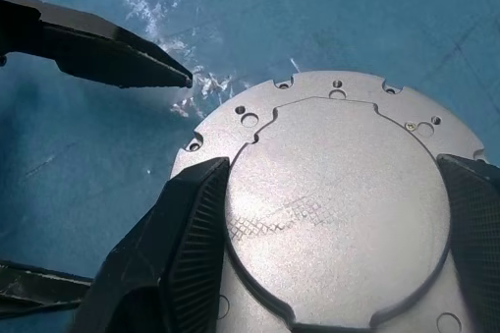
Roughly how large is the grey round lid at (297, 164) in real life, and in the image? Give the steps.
True size ≈ 7.4 cm
Edge pixels: (220, 107), (437, 269)
Apparent size = √((437 − 220)² + (269 − 107)²) = 271 px
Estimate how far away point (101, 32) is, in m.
0.138
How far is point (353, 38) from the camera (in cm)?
18.5
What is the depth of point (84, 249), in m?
0.136
